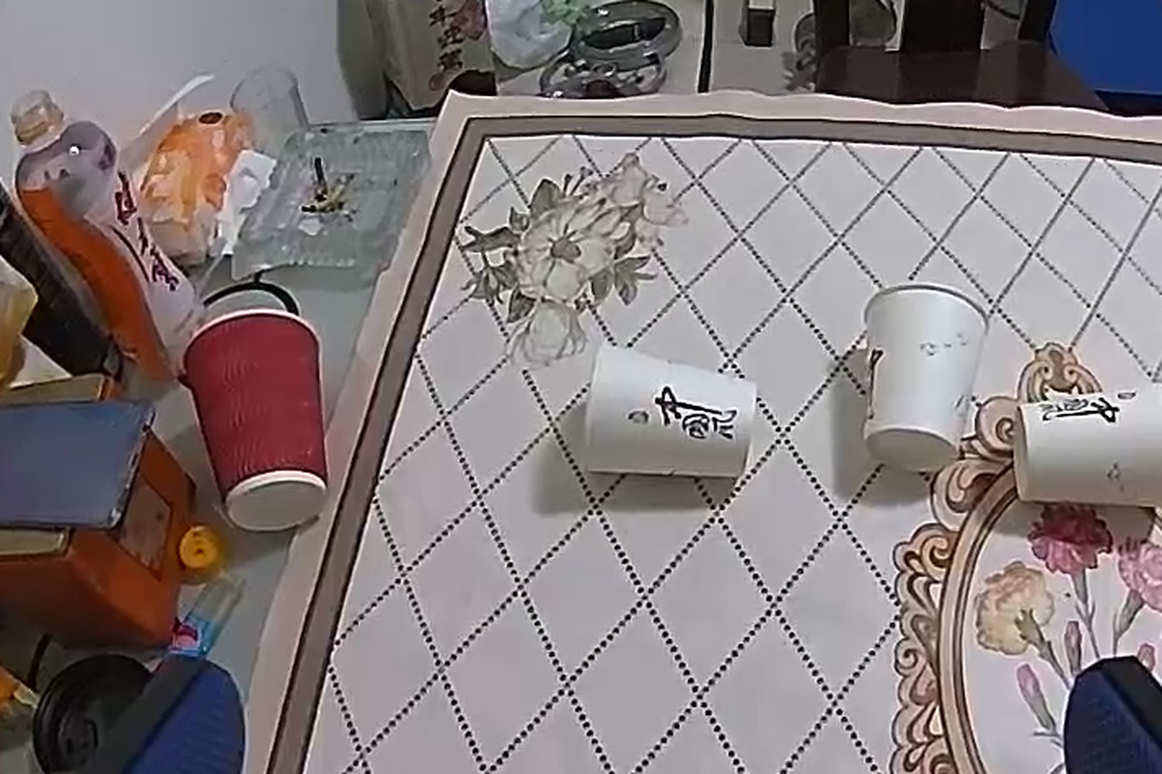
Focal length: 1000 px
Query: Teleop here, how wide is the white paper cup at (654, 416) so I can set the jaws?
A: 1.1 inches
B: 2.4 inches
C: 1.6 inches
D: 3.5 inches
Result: B
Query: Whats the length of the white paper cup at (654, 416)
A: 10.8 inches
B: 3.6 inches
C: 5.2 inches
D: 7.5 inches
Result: B
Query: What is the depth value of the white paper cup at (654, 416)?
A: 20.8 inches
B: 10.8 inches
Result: A
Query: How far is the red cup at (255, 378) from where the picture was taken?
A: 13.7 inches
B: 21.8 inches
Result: B
